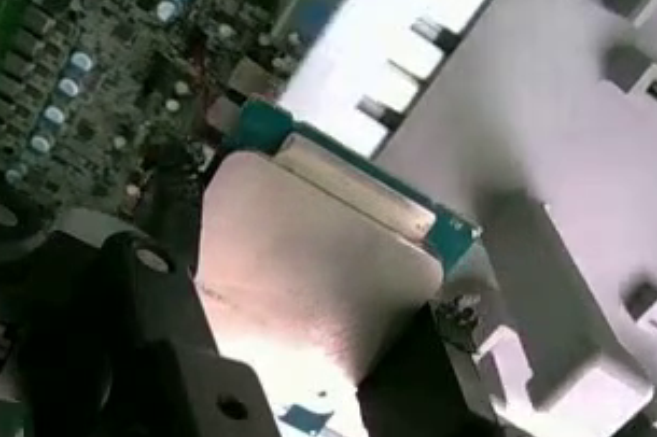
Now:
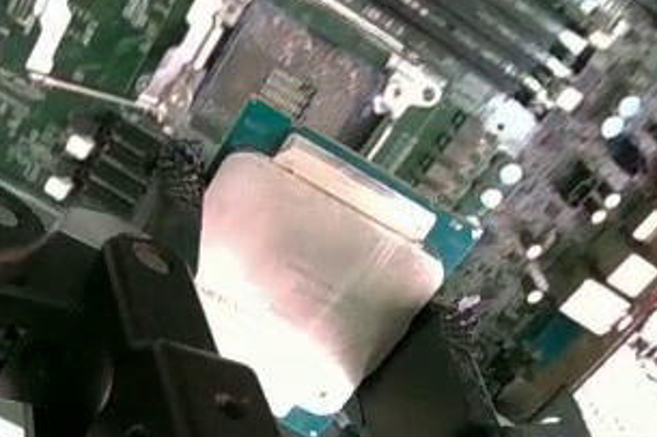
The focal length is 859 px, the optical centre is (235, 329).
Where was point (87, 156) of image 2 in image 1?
out of view
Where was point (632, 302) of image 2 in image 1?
hidden
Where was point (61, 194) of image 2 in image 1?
out of view
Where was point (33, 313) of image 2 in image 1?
on the gripper
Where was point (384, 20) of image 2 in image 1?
out of view
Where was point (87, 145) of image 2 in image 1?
out of view
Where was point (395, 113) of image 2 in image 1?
out of view
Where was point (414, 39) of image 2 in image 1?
out of view
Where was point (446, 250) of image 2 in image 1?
on the gripper
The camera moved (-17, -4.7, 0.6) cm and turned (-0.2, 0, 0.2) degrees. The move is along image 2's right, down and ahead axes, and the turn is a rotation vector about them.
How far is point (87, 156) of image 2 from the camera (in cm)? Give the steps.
In image 1: out of view, so can't triangulate
Estimated depth: about 33.5 cm
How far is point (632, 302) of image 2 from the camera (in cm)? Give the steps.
In image 1: hidden, so can't triangulate
Estimated depth: about 34.0 cm
